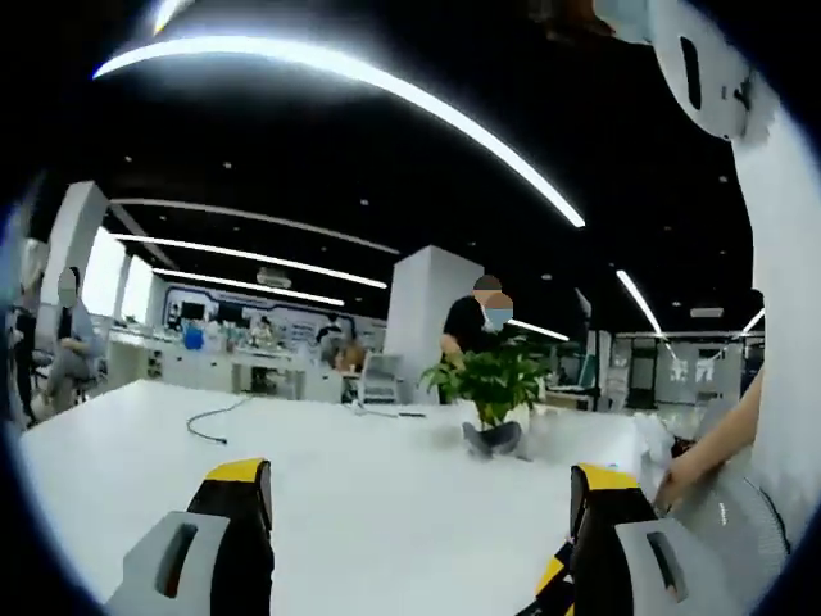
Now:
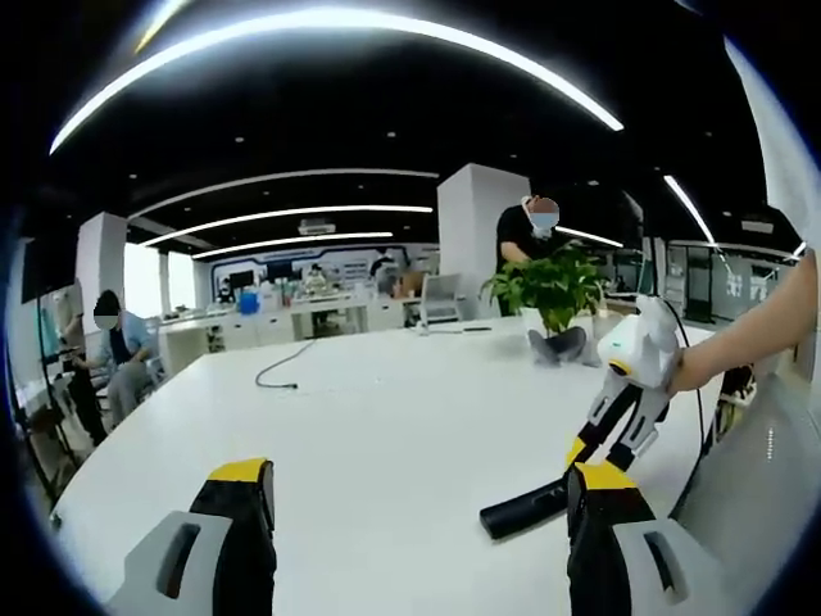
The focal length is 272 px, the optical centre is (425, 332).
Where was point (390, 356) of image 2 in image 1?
[322, 429]
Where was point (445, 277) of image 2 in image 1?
[388, 357]
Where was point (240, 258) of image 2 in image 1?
[196, 288]
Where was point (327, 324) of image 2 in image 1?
[266, 381]
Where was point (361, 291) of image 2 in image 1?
[303, 356]
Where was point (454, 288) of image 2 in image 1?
[395, 369]
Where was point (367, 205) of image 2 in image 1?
[326, 269]
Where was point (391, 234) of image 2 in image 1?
[343, 303]
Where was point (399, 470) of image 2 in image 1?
[322, 547]
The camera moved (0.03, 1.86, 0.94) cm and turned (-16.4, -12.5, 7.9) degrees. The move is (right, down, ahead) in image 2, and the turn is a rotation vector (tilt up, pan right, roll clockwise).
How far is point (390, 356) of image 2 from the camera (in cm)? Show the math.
Match in image 1: (322, 429)
Lens distortion: too large to triangulate
Depth ≈ 81.1 cm
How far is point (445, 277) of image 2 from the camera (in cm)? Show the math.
Match in image 1: (388, 357)
Lens distortion: small
Without the rotation = (388, 357) rotated by (16.4, 12.5, -7.9) degrees = (446, 279)
Parallax in y = 279 − 277 = 2 px, too small to triangulate
Depth ≈ 296.1 cm
